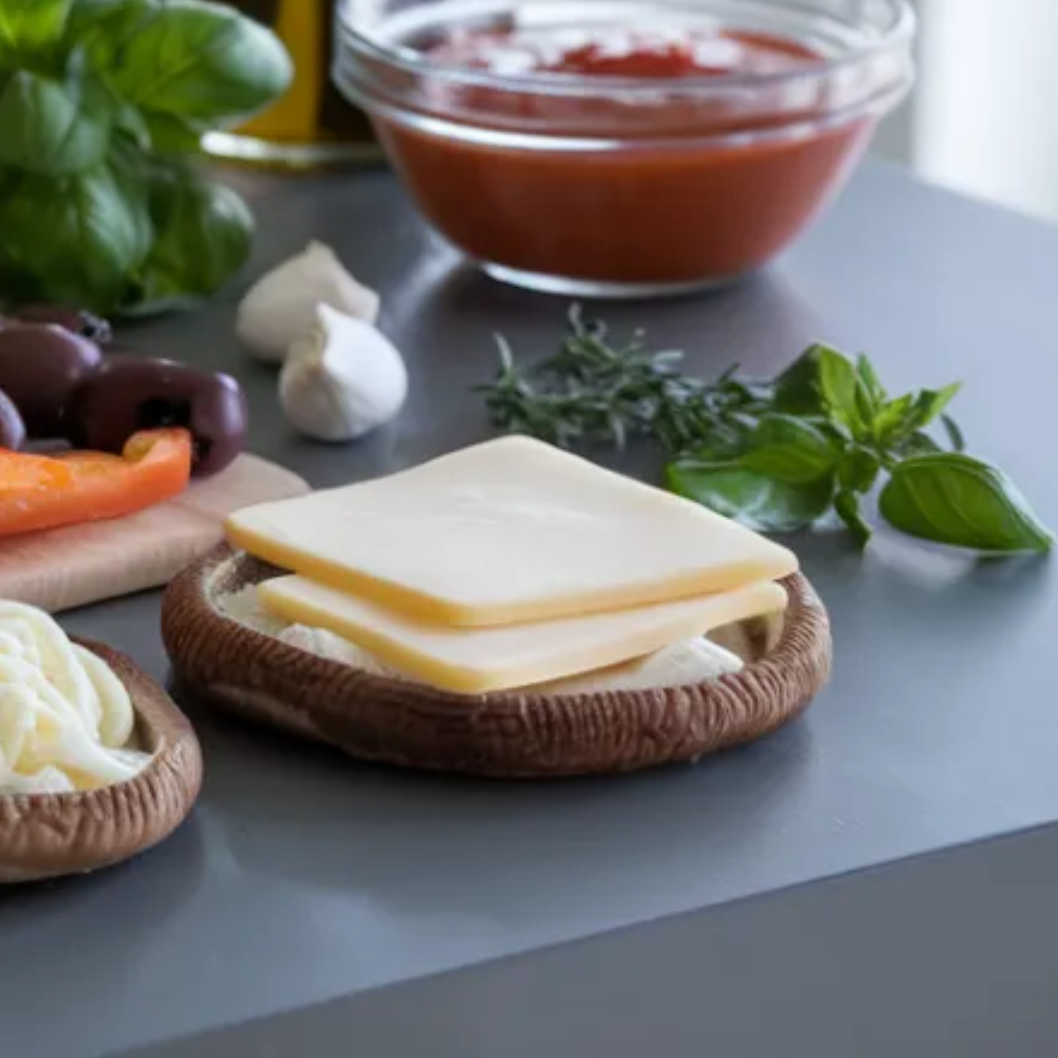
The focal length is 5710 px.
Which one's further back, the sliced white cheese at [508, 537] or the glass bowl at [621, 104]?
the glass bowl
